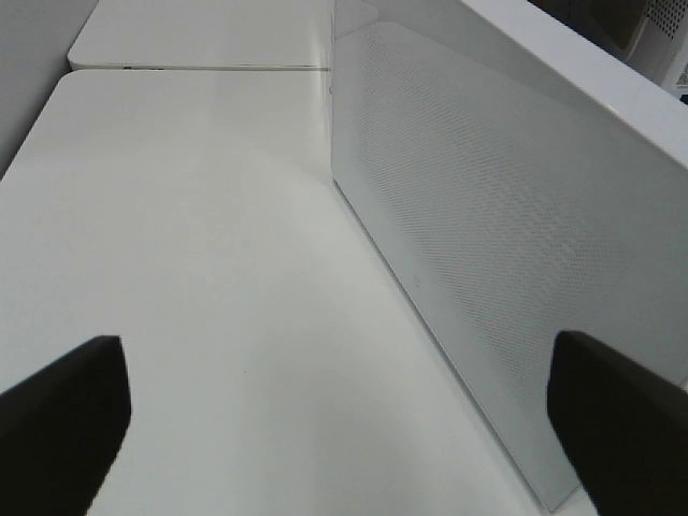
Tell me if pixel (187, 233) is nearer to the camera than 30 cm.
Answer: Nope.
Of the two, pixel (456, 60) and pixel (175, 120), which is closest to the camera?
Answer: Pixel (456, 60) is closest.
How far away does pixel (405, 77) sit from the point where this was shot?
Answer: It's 33.9 cm away.
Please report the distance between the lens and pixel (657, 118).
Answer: About 19.8 cm from the camera.
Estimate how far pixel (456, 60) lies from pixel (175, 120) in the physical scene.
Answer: About 41.7 cm, straight-line.
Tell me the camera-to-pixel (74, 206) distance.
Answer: About 51.6 cm.
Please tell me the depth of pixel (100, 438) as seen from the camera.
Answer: Depth: 10.7 cm.
